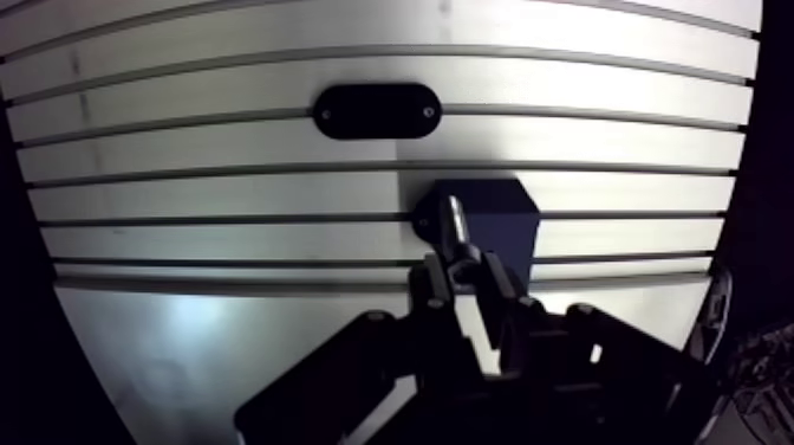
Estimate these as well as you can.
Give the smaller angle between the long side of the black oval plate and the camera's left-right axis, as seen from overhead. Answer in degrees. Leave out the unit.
0
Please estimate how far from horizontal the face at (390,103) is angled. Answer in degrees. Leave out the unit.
3
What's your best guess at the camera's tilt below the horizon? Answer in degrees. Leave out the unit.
64
